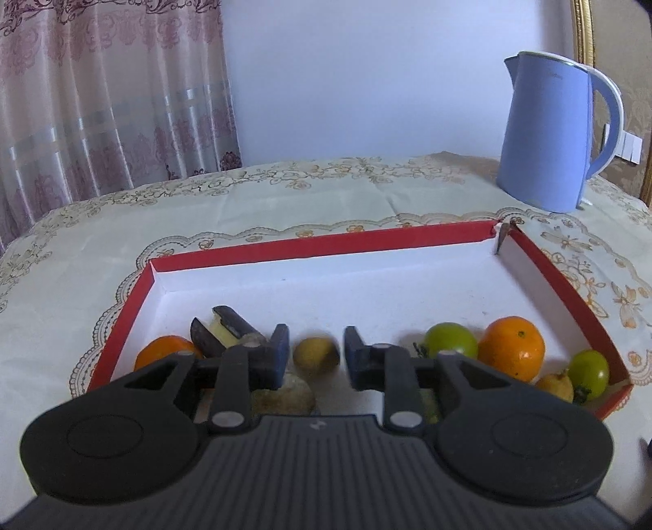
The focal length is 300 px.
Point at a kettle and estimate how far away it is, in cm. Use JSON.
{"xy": [546, 164], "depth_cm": 31.8}
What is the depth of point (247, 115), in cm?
107.0
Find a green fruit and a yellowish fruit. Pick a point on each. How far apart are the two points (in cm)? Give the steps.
Green fruit: at (447, 335), depth ≈ 14.9 cm
Yellowish fruit: at (316, 356), depth ≈ 16.1 cm
Offset in the image plane ≈ 7.1 cm
Depth offset = 16.1 - 14.9 = 1.2 cm
Straight-line distance = √(offset in the image plane² + depth offset²) = √(7.1² + 1.2²) = 7.2 cm
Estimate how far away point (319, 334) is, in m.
0.193
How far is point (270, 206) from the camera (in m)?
0.364
